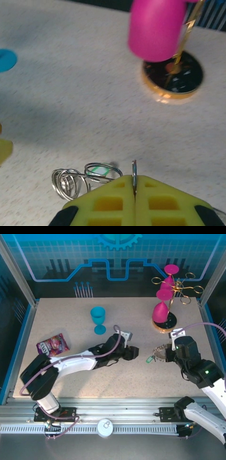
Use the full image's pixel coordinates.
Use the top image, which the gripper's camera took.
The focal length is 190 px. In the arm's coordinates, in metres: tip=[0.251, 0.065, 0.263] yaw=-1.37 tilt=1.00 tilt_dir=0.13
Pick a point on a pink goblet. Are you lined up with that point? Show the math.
Pink goblet: at (156, 25)
Spot straight below the gripper: (119, 214)
Error right in the picture ~ 0.035 m
Error up in the picture ~ 0.212 m
Picture right, in the arm's axes = (cos(yaw), sin(yaw)) = (cos(-1.37), sin(-1.37)) = (0.199, -0.980)
Picture up, in the arm's axes = (-sin(yaw), cos(yaw)) = (0.980, 0.199)
Move = error right * picture right + error up * picture up = 0.035 * (0.199, -0.980) + 0.212 * (0.980, 0.199) = (0.215, 0.008) m
Goal = tip + move = (0.251, 0.065) + (0.215, 0.008) = (0.466, 0.073) m
Length of the move = sqrt(0.215**2 + 0.008**2) = 0.215 m
Lined up (within 0.02 m)? 0.215 >= 0.02, so no
